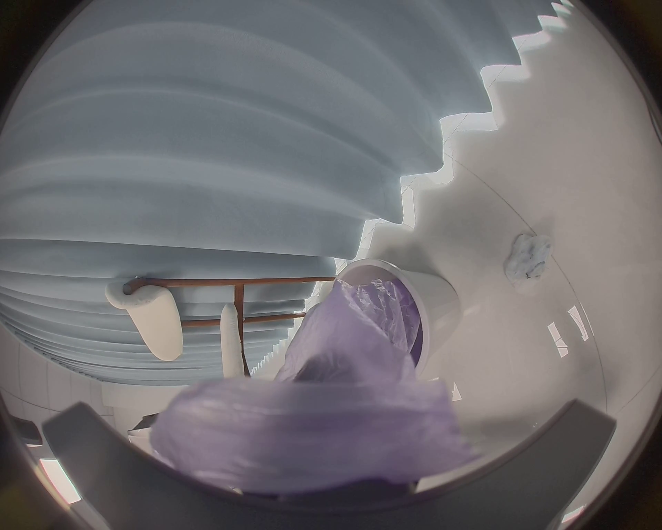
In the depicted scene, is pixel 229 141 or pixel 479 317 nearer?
pixel 229 141

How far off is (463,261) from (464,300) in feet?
0.299

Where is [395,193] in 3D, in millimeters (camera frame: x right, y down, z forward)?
(176, -191, 439)

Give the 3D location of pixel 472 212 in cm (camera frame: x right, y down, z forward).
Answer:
(33.0, -12.3, 33.5)

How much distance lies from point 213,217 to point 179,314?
0.501 metres

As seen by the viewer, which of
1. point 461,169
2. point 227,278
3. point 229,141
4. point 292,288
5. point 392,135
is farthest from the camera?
point 292,288

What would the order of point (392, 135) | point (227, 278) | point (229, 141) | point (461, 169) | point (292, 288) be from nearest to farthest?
point (229, 141) < point (392, 135) < point (461, 169) < point (227, 278) < point (292, 288)

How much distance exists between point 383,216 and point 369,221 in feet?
0.587

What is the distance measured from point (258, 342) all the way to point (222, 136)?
1.110m

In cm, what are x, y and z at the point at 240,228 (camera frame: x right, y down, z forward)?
(-20.4, -8.5, 37.6)

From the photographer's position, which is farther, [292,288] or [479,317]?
[292,288]

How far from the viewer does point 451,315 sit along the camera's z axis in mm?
303

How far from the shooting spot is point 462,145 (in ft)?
1.107

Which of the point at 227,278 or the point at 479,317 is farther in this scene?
the point at 227,278

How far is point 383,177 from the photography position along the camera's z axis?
0.414 meters

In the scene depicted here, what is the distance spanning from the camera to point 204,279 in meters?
0.441

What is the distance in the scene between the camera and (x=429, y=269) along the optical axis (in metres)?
0.422

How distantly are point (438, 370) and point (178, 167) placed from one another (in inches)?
27.67

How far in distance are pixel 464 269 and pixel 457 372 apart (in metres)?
0.246

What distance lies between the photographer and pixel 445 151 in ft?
1.248

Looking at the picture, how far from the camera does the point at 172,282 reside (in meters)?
0.394

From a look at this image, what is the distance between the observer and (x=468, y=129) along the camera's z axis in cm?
31.8

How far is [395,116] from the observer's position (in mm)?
241
